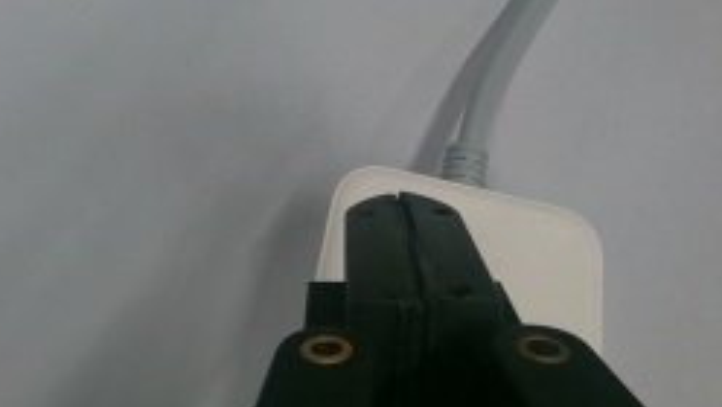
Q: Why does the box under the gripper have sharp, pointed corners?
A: Its corners are actually rounded.
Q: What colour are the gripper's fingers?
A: The gripper's fingers are black.
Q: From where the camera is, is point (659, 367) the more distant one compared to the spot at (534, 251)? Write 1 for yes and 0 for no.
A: 1
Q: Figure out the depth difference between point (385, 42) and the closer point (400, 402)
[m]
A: roughly 0.130 m
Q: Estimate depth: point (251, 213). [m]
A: roughly 0.181 m
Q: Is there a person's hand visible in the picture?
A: No, there is no hand in view.
